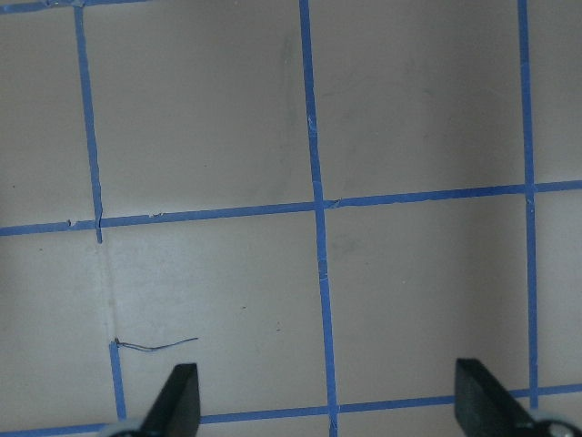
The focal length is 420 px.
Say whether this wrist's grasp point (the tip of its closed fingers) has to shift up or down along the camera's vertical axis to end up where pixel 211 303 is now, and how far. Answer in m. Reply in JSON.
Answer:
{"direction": "down", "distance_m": 0.040}

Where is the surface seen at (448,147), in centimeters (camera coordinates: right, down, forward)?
(17.3, -7.9, 47.0)

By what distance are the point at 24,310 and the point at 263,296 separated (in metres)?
0.28

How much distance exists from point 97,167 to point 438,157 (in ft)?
1.24

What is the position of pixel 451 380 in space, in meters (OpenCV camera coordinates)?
(0.186, 0.189, 0.495)

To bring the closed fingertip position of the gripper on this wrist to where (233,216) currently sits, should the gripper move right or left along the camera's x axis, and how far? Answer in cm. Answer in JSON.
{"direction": "left", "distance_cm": 7.9}

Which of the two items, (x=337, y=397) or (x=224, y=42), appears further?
(x=337, y=397)

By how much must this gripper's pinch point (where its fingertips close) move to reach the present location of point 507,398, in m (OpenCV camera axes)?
(0.048, -0.008, -0.043)

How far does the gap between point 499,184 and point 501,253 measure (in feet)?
0.26

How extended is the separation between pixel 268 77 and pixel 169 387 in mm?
392

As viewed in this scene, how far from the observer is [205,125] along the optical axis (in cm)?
46.6

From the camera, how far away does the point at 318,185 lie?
47.3 centimetres

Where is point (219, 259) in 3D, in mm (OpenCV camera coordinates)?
(-83, 46, 480)

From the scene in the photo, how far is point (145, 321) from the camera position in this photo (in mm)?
486

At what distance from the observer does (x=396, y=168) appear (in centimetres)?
47.2

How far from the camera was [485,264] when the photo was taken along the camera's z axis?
1.584 ft

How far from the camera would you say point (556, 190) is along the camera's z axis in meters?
0.48

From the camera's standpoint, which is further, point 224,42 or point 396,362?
point 396,362

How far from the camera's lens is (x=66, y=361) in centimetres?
48.9

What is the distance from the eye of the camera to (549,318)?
1.606 ft

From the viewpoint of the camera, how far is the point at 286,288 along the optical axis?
0.48 m

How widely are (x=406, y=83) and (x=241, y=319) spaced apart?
12.67 inches

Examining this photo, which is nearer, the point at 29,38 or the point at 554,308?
the point at 29,38

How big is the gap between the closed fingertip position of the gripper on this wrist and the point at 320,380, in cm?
35.9

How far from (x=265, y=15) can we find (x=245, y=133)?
0.13 metres
